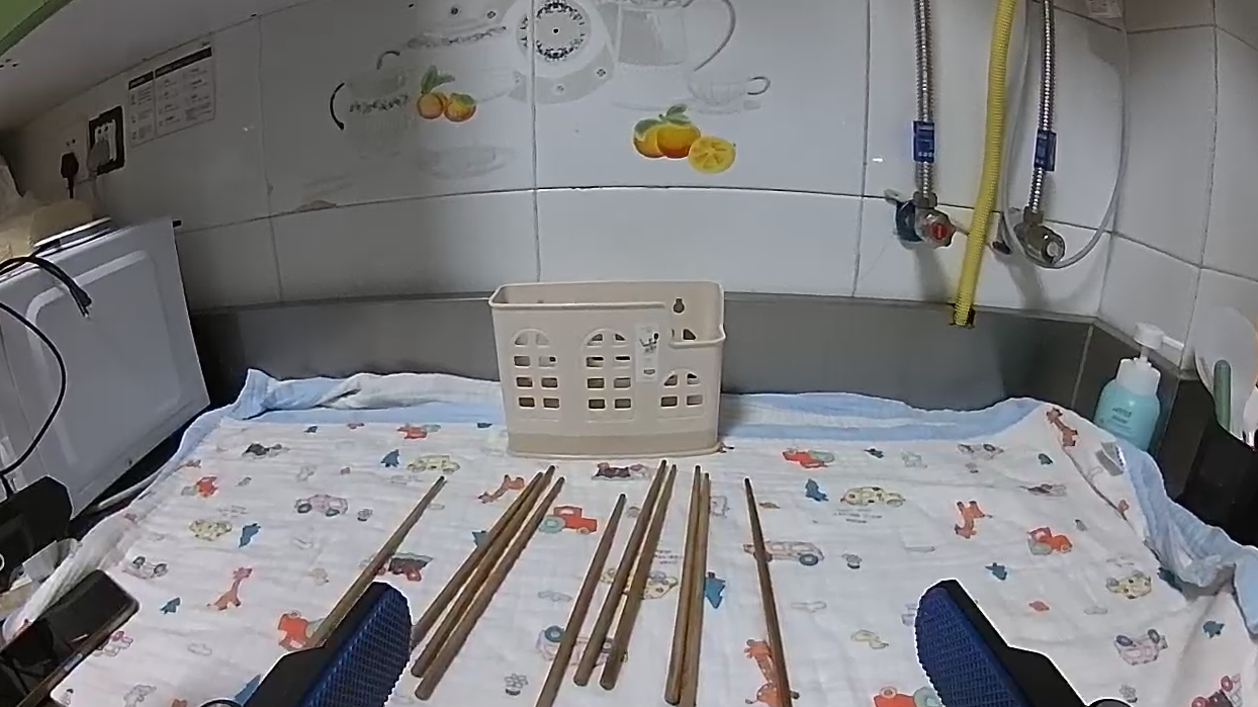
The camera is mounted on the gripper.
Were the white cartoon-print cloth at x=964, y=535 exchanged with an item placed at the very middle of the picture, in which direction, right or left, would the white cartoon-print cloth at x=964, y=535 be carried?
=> Left
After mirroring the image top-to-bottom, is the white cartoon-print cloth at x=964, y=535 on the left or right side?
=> Right
